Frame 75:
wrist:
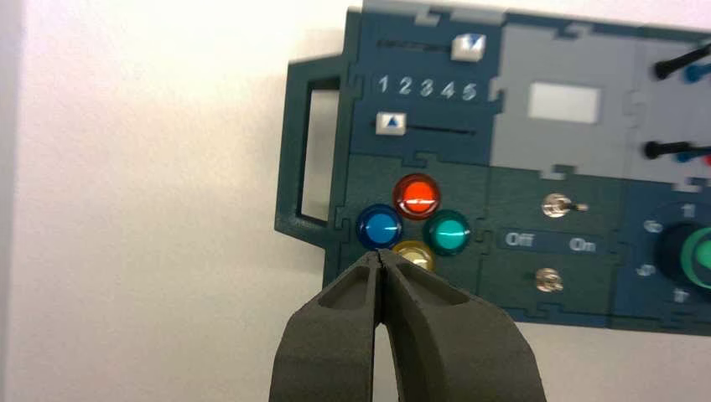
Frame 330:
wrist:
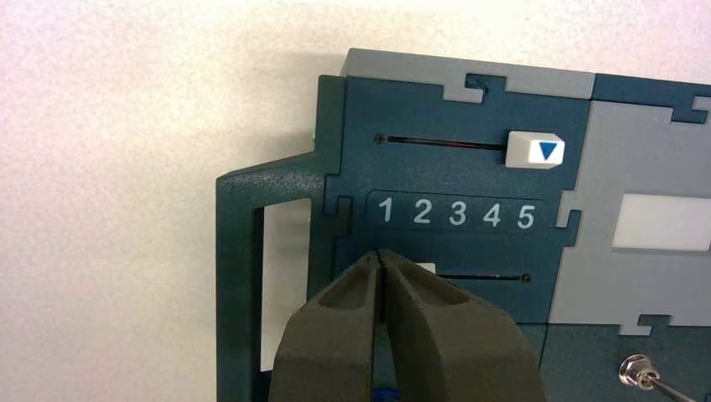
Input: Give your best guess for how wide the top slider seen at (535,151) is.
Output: 13 millimeters
